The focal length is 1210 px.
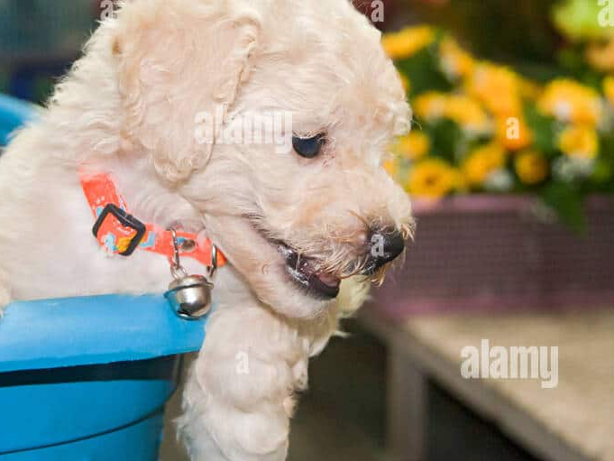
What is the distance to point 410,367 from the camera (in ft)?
9.82

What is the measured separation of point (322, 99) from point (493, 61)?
2.44 metres

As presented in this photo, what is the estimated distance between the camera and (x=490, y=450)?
308cm

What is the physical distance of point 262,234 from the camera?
1.33m

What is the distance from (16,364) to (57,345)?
4 centimetres

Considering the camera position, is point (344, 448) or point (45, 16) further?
point (45, 16)

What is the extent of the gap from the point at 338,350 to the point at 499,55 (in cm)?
100

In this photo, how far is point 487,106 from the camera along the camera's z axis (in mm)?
3040

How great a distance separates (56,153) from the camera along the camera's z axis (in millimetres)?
1392

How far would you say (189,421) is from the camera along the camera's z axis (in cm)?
134

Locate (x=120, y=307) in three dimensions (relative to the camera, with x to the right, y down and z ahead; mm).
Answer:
(-172, 70, 1113)

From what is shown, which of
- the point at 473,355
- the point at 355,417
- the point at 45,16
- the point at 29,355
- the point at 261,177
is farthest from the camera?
the point at 45,16

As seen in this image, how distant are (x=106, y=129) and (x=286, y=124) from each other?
210mm

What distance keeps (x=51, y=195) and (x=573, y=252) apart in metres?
1.92

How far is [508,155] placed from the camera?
2.98m

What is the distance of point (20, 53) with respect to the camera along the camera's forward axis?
14.3 feet

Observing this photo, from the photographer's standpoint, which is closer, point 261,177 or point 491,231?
point 261,177

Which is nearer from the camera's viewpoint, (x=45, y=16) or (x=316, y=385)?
(x=316, y=385)

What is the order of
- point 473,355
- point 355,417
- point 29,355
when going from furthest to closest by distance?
1. point 355,417
2. point 473,355
3. point 29,355

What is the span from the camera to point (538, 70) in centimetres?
341

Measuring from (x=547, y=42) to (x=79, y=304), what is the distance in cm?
262

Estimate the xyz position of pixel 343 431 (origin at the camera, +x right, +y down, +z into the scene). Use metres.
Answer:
(0.09, 0.51, 3.10)

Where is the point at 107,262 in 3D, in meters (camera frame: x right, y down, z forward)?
(-0.22, 0.03, 1.33)
